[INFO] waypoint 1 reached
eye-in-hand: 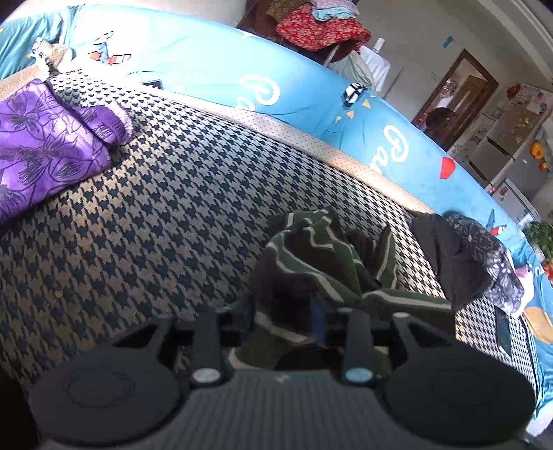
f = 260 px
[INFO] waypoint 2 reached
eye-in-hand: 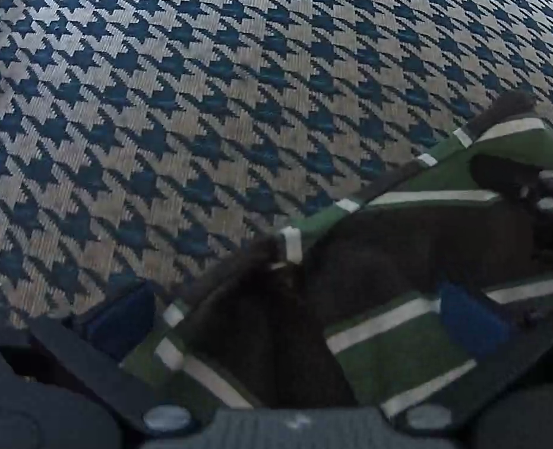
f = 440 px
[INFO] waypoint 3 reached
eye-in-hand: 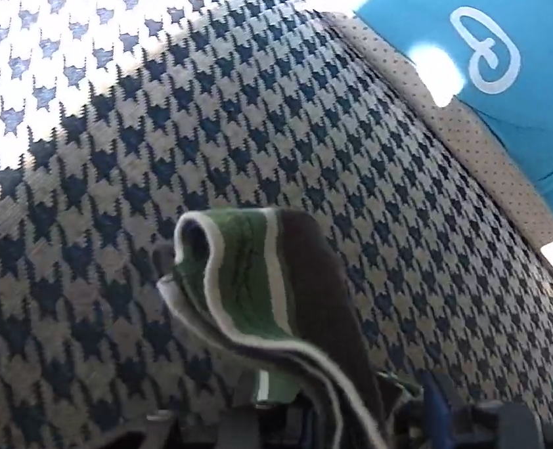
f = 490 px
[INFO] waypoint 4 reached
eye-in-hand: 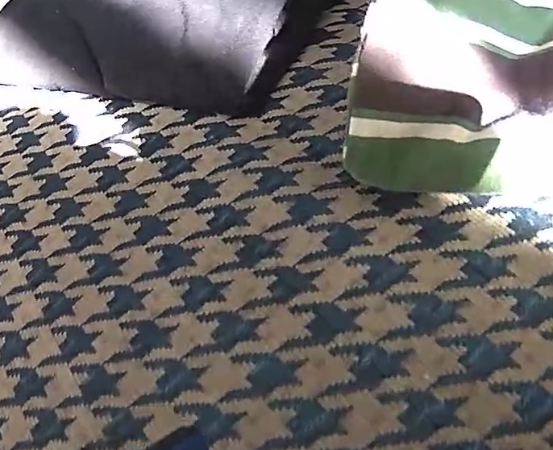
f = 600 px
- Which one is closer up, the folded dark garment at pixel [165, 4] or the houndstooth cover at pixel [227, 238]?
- That would be the houndstooth cover.
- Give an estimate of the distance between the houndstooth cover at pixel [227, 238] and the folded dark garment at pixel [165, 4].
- Estimated: 16.3 centimeters.
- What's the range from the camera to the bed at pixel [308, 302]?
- Its depth is about 19.9 centimeters.
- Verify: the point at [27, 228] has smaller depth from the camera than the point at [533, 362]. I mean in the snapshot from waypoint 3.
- yes
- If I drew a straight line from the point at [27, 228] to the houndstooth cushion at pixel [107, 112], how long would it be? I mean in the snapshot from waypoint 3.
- It comes to 7.8 centimeters.
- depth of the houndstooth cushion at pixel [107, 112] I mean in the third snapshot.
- That's 24.2 centimeters.
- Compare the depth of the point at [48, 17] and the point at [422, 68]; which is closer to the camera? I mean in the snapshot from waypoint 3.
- The nearer one is the point at [48, 17].
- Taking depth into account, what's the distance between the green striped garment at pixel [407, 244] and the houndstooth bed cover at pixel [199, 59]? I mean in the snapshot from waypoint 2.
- They're about 13.2 centimeters apart.
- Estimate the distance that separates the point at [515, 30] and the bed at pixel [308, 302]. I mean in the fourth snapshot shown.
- Straight line: 13.2 centimeters.
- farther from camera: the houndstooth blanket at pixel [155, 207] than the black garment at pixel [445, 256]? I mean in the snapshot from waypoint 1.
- no
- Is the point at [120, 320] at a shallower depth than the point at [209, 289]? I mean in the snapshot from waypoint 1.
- yes
